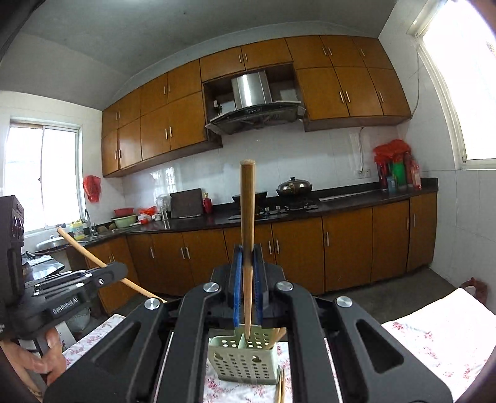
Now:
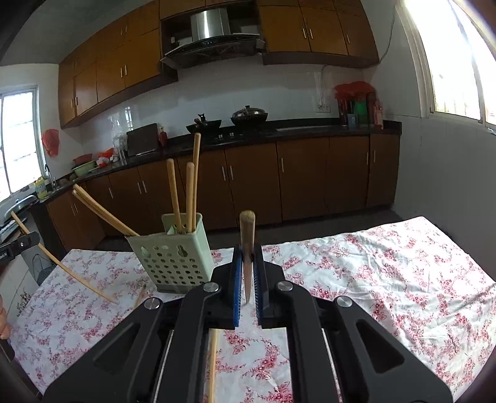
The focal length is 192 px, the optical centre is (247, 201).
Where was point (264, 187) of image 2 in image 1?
[309, 260]
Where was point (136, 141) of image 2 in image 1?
[180, 203]
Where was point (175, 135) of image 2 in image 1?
[220, 202]
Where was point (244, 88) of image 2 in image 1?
[288, 157]
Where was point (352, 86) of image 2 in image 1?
[389, 146]
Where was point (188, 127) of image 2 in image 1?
[233, 197]
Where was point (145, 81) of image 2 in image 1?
[191, 146]
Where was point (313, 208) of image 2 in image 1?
[356, 278]
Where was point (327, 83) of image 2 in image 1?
[365, 145]
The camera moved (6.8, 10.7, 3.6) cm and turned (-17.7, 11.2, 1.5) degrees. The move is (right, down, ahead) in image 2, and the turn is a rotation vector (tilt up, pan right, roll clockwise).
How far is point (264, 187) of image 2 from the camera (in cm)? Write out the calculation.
Same point in image 1: (309, 260)
Lens distortion: too large to triangulate
Depth by eye ≈ 148.3 cm
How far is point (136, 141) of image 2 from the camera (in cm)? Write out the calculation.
Same point in image 1: (180, 203)
Lens distortion: too large to triangulate
Depth by eye ≈ 180.5 cm
